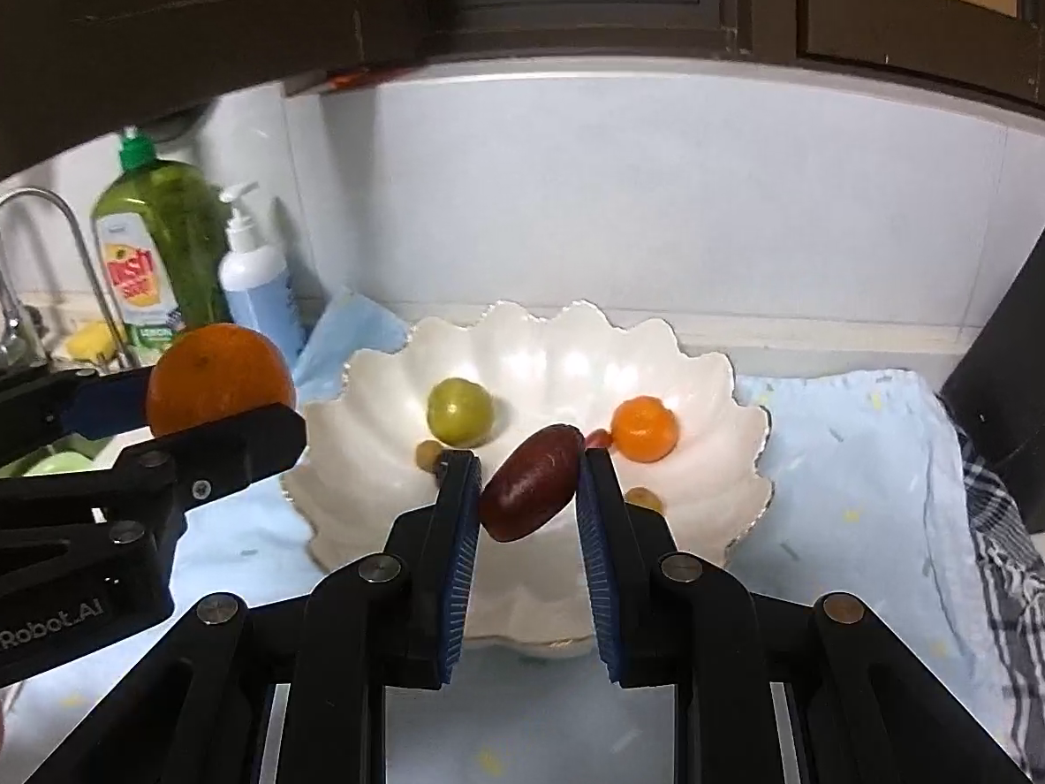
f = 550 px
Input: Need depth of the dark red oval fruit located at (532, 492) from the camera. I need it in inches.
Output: about 4.3 in
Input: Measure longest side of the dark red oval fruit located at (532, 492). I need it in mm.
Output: about 29 mm
